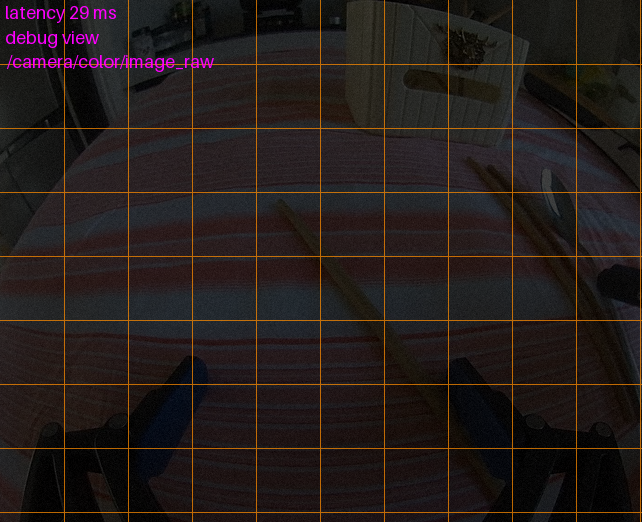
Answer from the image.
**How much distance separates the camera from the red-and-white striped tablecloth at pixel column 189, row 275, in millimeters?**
138

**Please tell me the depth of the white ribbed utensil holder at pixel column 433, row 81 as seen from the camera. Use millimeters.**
189

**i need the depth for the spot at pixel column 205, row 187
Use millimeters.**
186

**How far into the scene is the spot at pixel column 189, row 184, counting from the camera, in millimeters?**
190

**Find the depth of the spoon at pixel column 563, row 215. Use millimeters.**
157

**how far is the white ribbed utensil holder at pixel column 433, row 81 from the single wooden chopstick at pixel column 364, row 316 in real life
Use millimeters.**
201

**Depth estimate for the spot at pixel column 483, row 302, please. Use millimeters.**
125

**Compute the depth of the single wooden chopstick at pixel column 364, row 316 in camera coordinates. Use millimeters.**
122

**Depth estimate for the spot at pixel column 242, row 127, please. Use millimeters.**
246

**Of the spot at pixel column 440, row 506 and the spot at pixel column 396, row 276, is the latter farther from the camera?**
yes

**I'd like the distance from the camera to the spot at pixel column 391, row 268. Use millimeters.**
139

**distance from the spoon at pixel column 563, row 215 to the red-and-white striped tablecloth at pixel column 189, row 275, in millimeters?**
257

